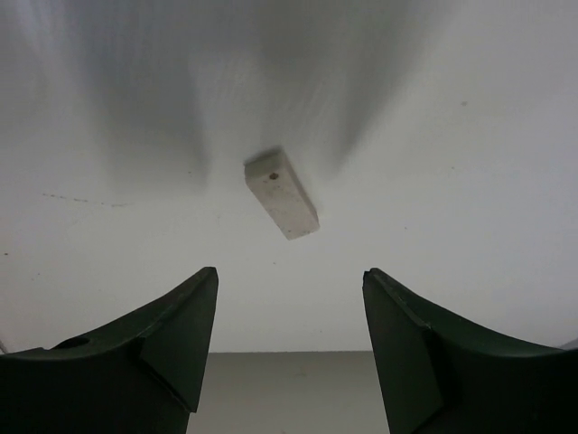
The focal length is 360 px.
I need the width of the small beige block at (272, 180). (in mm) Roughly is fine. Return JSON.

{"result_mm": 22}

